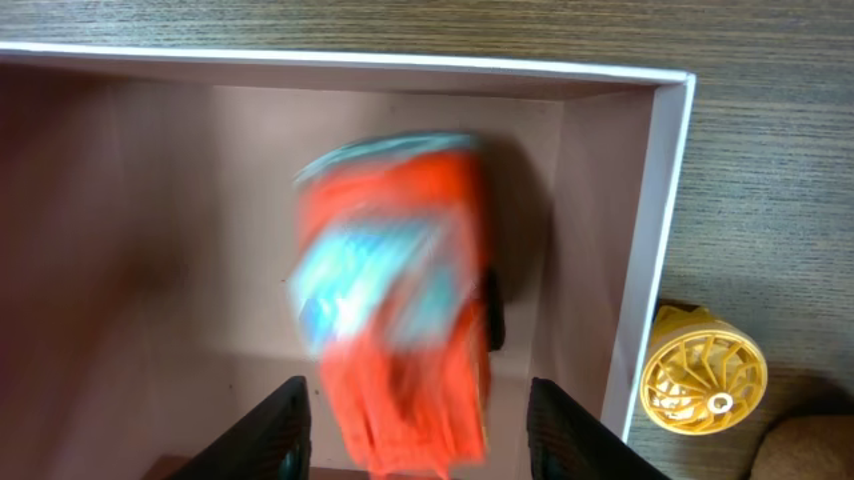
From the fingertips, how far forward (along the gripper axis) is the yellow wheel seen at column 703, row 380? 60 mm
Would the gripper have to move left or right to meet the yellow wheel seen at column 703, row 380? right
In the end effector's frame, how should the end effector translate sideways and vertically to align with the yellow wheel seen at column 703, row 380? right by 111 mm; down by 51 mm
